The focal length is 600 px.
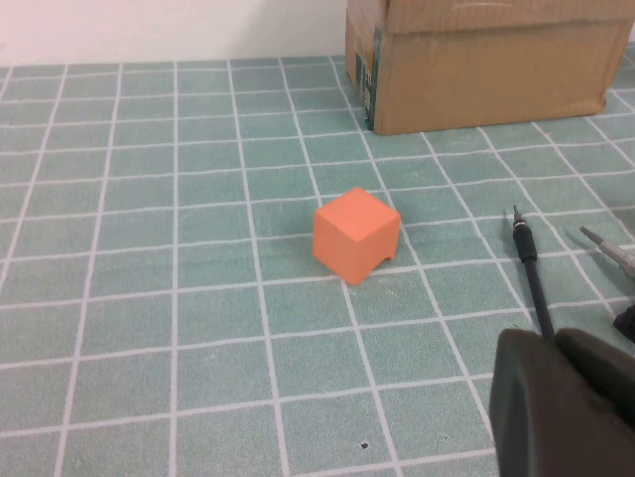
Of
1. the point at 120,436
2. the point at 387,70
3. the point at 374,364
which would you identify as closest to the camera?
the point at 120,436

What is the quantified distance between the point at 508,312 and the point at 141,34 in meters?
0.416

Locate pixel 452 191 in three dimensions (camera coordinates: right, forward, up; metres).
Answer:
(0.097, 0.422, 0.043)

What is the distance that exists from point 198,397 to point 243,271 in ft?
0.293

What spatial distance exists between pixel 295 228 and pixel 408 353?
0.119m

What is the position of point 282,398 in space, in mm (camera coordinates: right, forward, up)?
(-15, 292, -71)

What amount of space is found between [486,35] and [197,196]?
235 millimetres

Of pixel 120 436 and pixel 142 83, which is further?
pixel 142 83

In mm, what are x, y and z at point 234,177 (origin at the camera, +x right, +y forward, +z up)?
(-57, 431, 53)

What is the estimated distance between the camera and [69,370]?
11.90 inches

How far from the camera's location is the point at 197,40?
22.22 inches

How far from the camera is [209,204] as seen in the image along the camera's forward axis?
40.7 cm

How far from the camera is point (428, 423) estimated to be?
0.929 feet

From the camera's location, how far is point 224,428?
0.915 ft

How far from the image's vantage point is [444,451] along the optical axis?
0.273 m

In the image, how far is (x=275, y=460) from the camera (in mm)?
268

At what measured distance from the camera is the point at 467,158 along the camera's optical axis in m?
0.455

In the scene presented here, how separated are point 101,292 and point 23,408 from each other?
79 millimetres

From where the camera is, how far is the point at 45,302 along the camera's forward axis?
0.336 m

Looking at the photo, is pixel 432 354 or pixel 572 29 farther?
pixel 572 29

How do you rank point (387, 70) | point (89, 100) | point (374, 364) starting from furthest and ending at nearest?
1. point (89, 100)
2. point (387, 70)
3. point (374, 364)

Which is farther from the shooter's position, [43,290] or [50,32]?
[50,32]

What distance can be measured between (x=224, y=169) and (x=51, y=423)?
0.219 metres
